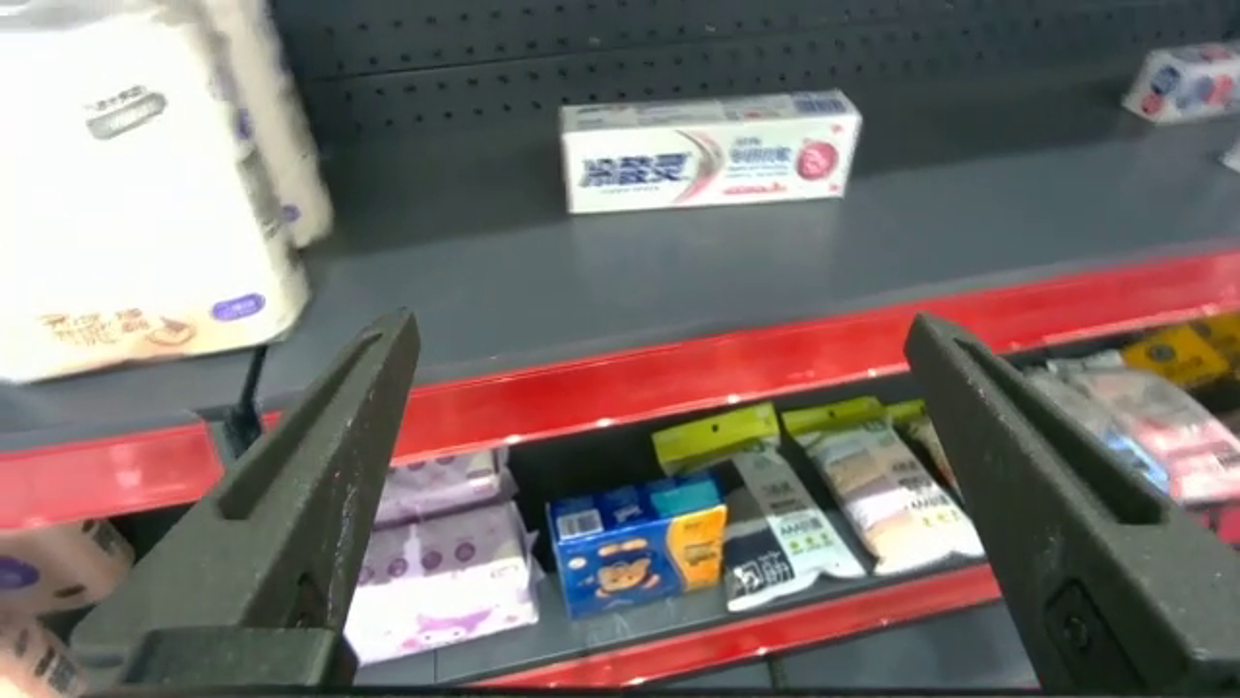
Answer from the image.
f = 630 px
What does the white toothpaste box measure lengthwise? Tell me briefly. around 19.7 centimetres
